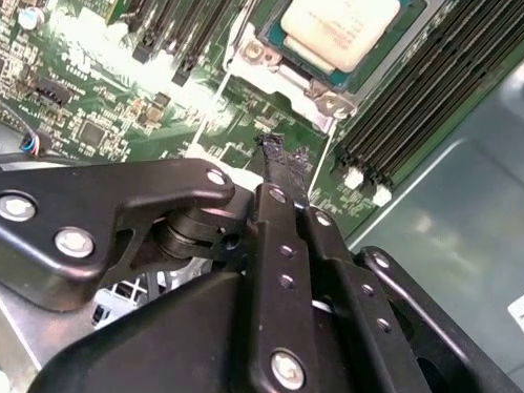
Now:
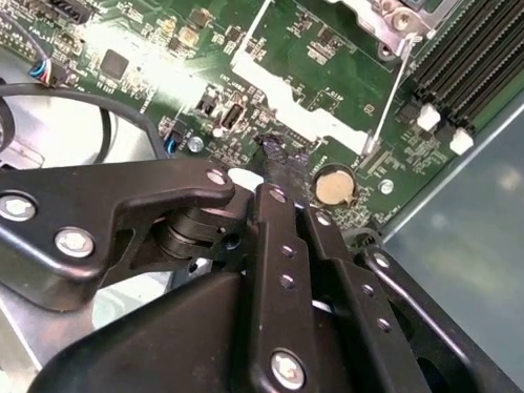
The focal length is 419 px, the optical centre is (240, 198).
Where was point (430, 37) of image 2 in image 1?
[353, 114]
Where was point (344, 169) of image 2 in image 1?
hidden
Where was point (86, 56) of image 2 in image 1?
[68, 127]
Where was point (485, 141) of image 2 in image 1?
[405, 191]
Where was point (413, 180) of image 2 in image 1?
[349, 220]
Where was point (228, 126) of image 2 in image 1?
hidden
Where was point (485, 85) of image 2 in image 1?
[402, 149]
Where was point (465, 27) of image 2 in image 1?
[382, 106]
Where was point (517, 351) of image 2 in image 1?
hidden
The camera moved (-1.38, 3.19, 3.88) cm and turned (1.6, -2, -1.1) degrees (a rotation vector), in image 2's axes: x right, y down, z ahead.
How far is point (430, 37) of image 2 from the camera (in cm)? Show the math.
Match in image 1: (353, 114)
Lens distortion: small
With the camera's turn undone = (353, 114) rotated by (-1.6, 2, 1.1) degrees = (370, 128)
Shift in y = 128 − 37 = 91 px
Pixels from centre = 128 − 198 = -70 px
Depth = (focal length × move down − pixels from centre × move ahead) / shift = (419 × 3.19 − (-70) × 3.88) / 91 = (1336.61 − (-271.6)) / 91 = 1608.21 / 91 = 17.7 cm
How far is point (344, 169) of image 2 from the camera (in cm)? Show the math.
Match in image 1: hidden, so can't triangulate
Depth by eye ≈ 21.0 cm
